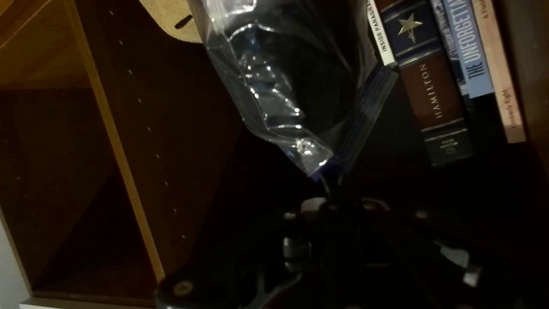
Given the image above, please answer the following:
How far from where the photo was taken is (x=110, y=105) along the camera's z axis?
32.1 centimetres

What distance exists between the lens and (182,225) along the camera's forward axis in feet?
1.205

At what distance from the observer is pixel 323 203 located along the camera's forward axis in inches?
5.12

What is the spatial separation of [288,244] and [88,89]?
2.296 ft

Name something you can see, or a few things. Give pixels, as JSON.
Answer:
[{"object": "bag", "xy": [274, 86]}]

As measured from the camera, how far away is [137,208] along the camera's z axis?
1.080 feet

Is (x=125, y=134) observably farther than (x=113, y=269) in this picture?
No

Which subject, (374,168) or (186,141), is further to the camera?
(374,168)

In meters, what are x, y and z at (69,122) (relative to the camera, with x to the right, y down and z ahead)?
(-0.412, -0.069, 0.625)

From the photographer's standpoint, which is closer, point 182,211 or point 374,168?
point 182,211

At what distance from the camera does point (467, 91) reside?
0.921 feet

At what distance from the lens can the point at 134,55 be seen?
1.165 feet

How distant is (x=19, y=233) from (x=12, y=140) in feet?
0.518

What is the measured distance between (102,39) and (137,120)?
89 mm

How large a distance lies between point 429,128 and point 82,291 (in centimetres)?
54.1

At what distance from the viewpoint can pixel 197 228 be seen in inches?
15.22

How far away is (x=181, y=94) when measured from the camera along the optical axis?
399 mm

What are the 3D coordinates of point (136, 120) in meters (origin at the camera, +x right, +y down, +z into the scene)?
(-0.153, -0.040, 0.342)
